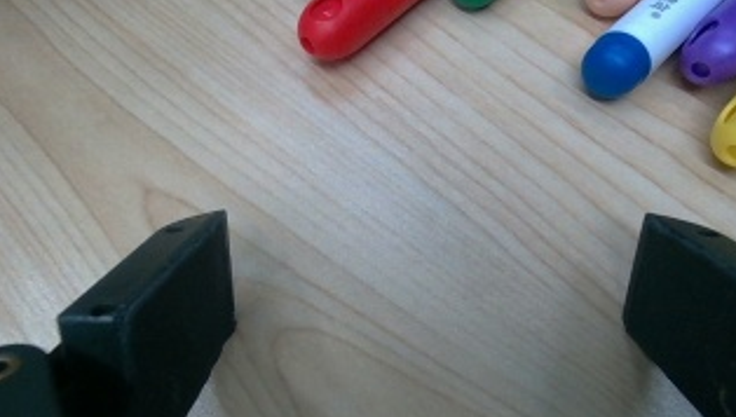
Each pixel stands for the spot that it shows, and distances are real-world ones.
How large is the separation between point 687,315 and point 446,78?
81 mm

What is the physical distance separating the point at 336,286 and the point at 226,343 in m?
0.024

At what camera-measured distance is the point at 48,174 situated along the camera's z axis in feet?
0.394

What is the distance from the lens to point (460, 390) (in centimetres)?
9.4

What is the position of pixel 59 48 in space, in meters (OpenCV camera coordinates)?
(-0.084, -0.044, 0.141)

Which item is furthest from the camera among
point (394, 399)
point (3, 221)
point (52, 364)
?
point (3, 221)

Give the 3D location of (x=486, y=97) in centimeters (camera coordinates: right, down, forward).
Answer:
(3.0, -2.8, 12.8)

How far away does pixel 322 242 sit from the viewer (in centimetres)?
11.0

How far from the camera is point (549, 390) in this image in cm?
9.3

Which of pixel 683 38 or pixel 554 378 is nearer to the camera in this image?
pixel 554 378

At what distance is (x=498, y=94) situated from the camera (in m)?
0.129

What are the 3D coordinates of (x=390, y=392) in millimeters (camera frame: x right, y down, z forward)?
(4, 34, 94)

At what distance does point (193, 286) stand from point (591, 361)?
0.242 feet

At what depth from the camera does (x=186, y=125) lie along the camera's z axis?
126mm

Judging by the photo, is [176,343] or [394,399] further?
[394,399]

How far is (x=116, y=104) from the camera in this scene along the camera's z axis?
13.0 centimetres

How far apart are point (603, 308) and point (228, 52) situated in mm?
111

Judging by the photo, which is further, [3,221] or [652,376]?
[3,221]

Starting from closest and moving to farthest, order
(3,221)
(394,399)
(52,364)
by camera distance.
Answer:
1. (52,364)
2. (394,399)
3. (3,221)

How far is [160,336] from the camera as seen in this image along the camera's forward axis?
66 millimetres

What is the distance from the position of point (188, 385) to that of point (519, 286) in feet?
0.214

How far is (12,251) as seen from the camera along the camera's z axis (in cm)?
11.1

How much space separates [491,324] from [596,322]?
0.069 feet
